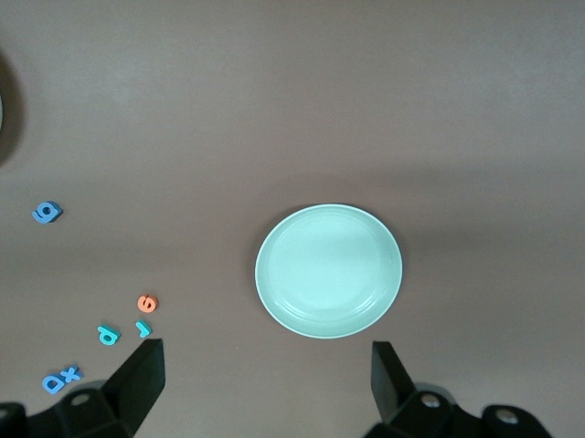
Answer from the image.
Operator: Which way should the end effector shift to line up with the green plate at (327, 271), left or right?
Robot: To grasp the green plate at (327, 271), the jaws have to slide right.
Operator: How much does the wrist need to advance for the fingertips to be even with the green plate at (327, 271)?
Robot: Projected onto the approach axis, the distance from the fingertips to the green plate at (327, 271) comes to 0.331 m.
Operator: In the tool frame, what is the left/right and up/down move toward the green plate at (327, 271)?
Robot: The alignment correction needed for the green plate at (327, 271) in the gripper frame is 0.060 m to the right and 0.051 m down.
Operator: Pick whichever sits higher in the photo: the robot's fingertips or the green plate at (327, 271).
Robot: The green plate at (327, 271) is higher in the photo.
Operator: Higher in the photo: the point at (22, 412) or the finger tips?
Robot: In the photo, the finger tips appear higher than the point at (22, 412).
